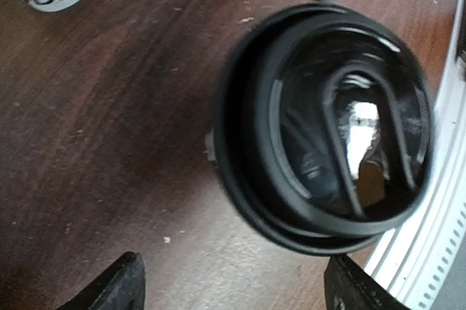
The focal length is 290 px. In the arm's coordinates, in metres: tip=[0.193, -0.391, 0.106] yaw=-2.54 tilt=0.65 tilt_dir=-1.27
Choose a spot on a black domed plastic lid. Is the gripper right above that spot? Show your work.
Black domed plastic lid: at (322, 131)
Spot straight below the gripper: (204, 227)
Gap right in the picture ~ 0.017 m
Gap up in the picture ~ 0.046 m
Picture right, in the arm's axes = (cos(yaw), sin(yaw)) = (cos(-2.54), sin(-2.54)) = (-0.824, -0.566)
Picture up, in the arm's axes = (-sin(yaw), cos(yaw)) = (0.566, -0.824)
Move = gap right * picture right + gap up * picture up = 0.017 * (-0.824, -0.566) + 0.046 * (0.566, -0.824) = (0.012, -0.048) m
Target = tip + move = (0.193, -0.391) + (0.012, -0.048) = (0.205, -0.439) m
Distance to move = sqrt(0.012**2 + (-0.048)**2) = 0.049 m
Lined up (within 0.02 m)? 0.049 >= 0.02, so no
